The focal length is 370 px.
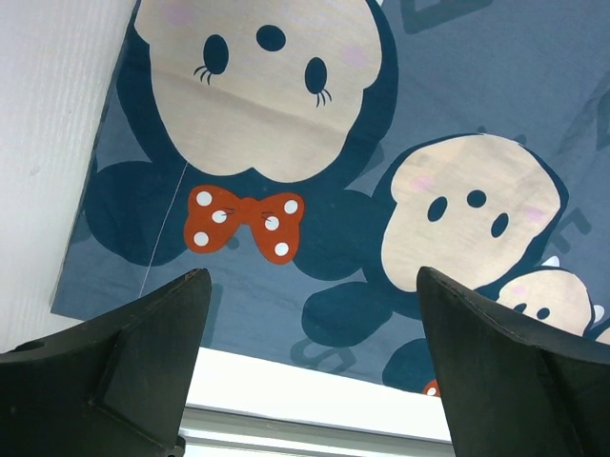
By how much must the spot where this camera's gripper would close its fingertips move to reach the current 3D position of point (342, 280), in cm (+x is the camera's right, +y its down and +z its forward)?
(2.4, 2.0, 13.3)

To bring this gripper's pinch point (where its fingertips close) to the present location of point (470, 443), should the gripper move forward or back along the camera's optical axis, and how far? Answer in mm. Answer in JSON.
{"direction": "back", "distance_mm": 50}

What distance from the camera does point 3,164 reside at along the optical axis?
0.204 metres

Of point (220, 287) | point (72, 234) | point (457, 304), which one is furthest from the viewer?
point (220, 287)

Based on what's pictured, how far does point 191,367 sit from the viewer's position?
124mm

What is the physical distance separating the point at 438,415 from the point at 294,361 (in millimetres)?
190

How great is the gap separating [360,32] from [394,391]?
30.9 centimetres

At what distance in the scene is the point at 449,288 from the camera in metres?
0.116

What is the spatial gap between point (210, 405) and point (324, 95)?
0.268 metres

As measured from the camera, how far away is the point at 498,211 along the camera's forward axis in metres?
0.281

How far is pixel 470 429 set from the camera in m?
0.099

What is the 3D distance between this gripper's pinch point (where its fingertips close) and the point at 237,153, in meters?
0.109

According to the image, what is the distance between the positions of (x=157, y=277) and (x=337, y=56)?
0.182 m

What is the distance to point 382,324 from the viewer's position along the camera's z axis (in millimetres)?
311

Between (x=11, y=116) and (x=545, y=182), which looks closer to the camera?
(x=11, y=116)

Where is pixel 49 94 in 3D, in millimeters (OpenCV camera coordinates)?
(-137, -71, 194)

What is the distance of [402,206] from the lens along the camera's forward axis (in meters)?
0.263

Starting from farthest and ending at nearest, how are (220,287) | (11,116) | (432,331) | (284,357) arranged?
(284,357)
(220,287)
(11,116)
(432,331)

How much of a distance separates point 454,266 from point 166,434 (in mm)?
250

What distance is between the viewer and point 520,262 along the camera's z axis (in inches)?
12.10

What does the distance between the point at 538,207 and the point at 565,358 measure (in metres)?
0.266

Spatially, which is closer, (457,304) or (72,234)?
(457,304)

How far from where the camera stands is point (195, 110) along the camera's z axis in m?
0.209

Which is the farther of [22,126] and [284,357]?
[284,357]

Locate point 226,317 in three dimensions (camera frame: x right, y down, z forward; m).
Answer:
(-0.063, 0.066, 0.278)

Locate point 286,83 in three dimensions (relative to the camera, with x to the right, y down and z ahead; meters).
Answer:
(-0.014, -0.083, 0.212)

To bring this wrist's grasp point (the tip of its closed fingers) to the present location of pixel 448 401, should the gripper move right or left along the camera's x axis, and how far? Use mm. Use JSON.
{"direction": "right", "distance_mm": 42}
